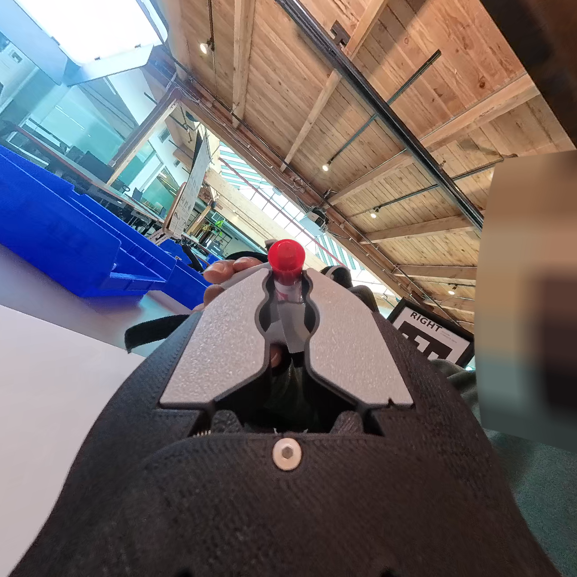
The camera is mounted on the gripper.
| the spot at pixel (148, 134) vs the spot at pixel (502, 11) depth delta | 3.81 m |
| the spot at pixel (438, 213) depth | 3.82 m |
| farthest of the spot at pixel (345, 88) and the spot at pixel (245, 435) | the spot at pixel (345, 88) |
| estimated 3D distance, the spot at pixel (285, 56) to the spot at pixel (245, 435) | 4.30 m |
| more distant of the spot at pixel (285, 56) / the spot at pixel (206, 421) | the spot at pixel (285, 56) |
